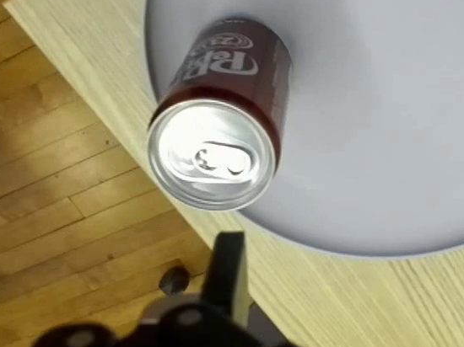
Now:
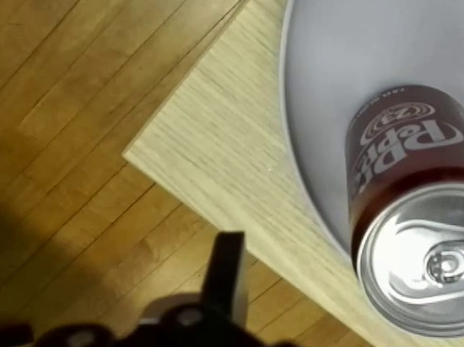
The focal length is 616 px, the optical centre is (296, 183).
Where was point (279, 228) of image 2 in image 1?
[126, 104]
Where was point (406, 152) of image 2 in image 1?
[207, 70]
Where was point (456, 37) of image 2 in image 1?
out of view
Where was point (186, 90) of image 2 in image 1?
out of view
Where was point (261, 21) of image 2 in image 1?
out of view
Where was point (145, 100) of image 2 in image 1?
out of view
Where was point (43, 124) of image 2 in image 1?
out of view
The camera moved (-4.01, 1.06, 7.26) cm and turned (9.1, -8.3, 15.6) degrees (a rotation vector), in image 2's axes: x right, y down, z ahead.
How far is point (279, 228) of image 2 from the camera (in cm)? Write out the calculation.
Match in image 1: (126, 104)
Lens distortion: small
Without the rotation = (126, 104) rotated by (-9.1, 8.3, -15.6) degrees = (217, 237)
Shift in x = 217 − 279 = -62 px
Pixels from centre = 217 − 296 = -79 px
Depth = (focal length × move right − pixels from centre × move ahead) ÷ shift = (616 × (-4.01) − (-79) × 7.26) ÷ (-62) = (-2470.16 − (-573.54)) ÷ (-62) = -1896.62 ÷ (-62) = 30.6 cm
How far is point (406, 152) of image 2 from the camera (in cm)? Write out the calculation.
Match in image 1: (207, 70)
Lens distortion: small
Without the rotation = (207, 70) rotated by (-9.1, 8.3, -15.6) degrees = (283, 184)
Shift in x = 283 − 406 = -123 px
Pixels from centre = 283 − 296 = -13 px
Depth = (focal length × move right − pixels from centre × move ahead) ÷ shift = (616 × (-4.01) − (-13) × 7.26) ÷ (-123) = (-2470.16 − (-94.38)) ÷ (-123) = -2375.78 ÷ (-123) = 19.3 cm
